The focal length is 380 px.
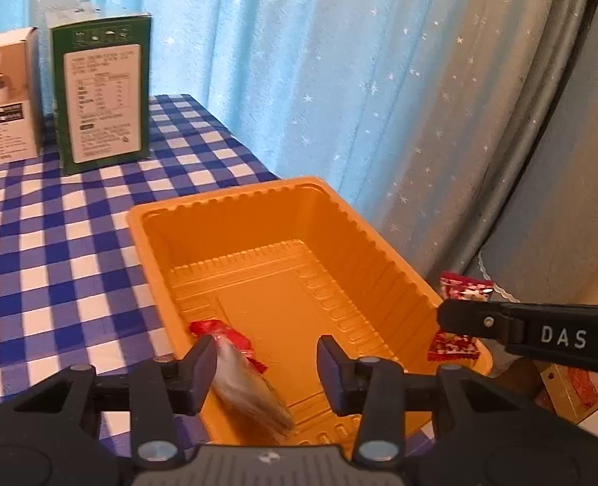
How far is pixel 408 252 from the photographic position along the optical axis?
1.303 metres

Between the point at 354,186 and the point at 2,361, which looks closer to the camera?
the point at 2,361

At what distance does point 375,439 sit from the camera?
6.4 cm

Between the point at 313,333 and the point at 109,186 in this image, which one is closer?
the point at 313,333

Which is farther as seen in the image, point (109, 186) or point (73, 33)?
point (109, 186)

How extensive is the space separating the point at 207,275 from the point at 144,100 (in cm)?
25.4

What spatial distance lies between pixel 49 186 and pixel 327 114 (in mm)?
647

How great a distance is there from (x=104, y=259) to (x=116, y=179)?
5.74 inches

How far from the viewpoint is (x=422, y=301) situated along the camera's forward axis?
0.309m

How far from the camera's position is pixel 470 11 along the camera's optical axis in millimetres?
804

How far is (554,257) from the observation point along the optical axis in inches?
36.93

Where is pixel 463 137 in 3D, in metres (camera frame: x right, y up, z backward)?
(0.495, 0.313, -1.029)

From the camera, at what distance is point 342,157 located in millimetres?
946

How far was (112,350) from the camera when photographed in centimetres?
27.4

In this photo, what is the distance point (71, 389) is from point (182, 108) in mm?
663

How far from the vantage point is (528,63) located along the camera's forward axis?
0.827 meters

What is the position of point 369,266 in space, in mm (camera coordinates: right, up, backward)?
(67, -22, -355)
